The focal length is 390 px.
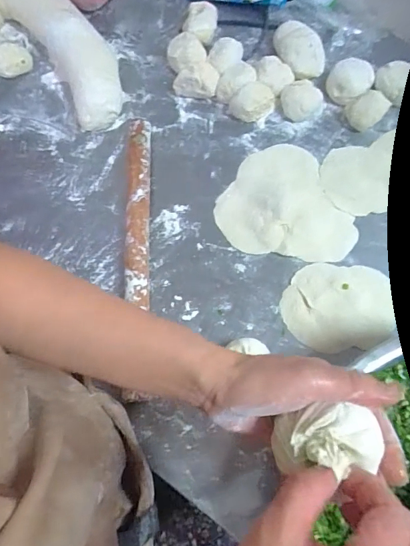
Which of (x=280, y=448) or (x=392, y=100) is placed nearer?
(x=280, y=448)

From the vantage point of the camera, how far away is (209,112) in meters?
0.627

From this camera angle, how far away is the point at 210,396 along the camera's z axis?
0.255m

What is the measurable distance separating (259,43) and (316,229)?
36.1 cm

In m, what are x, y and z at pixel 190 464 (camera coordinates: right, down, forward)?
(-0.018, 0.234, 0.473)

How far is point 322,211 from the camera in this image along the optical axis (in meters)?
0.559

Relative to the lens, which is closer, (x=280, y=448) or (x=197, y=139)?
(x=280, y=448)

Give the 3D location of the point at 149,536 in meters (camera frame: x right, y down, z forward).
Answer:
(-0.056, 0.271, 0.397)

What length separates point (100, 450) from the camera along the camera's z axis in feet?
1.193

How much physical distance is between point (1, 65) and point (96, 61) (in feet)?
0.527

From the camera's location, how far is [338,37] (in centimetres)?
65.3

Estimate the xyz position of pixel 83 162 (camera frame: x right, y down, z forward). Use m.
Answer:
(-0.190, -0.173, 0.605)

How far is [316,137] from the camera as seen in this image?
0.606 meters

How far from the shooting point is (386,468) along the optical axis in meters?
0.237

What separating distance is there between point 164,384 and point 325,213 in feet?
1.283

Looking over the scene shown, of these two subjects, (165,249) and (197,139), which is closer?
(165,249)

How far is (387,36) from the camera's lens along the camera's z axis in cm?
66.5

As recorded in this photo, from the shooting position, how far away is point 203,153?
2.000 ft

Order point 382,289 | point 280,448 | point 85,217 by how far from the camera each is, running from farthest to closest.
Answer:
point 85,217 > point 382,289 > point 280,448

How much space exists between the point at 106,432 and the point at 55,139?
1.528ft

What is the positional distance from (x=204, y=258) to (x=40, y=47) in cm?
47.0

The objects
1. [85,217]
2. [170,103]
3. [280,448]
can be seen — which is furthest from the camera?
[170,103]

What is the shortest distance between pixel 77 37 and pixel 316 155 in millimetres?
451
